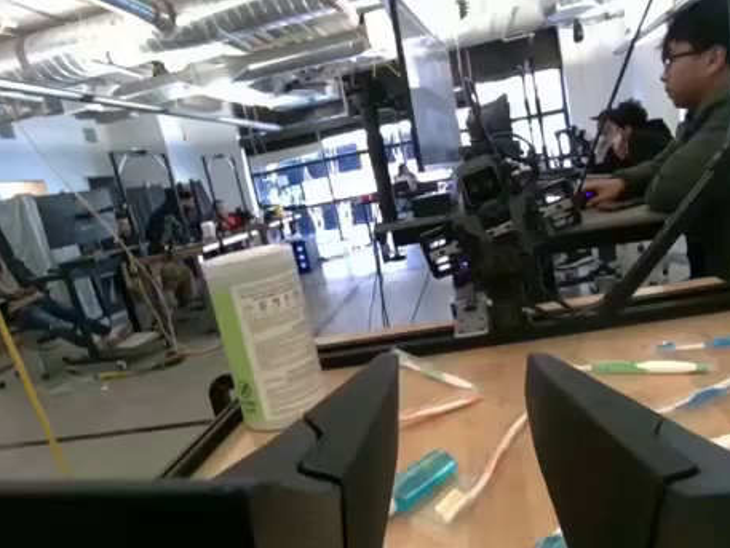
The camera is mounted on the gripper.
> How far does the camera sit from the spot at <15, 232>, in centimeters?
About 403.9 cm
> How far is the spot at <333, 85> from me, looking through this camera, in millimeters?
About 5413 mm
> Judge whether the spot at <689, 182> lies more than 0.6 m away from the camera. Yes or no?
Yes
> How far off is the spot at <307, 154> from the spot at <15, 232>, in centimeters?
About 254.0 cm
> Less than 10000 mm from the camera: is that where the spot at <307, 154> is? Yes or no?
Yes
